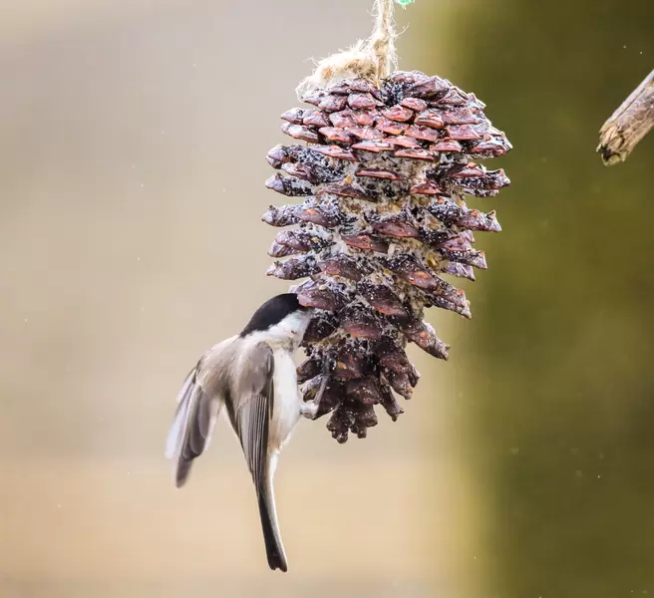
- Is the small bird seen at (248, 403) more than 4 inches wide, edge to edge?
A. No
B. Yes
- A
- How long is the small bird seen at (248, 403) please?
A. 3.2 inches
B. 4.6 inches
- B
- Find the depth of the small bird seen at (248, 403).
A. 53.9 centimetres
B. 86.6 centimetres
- A
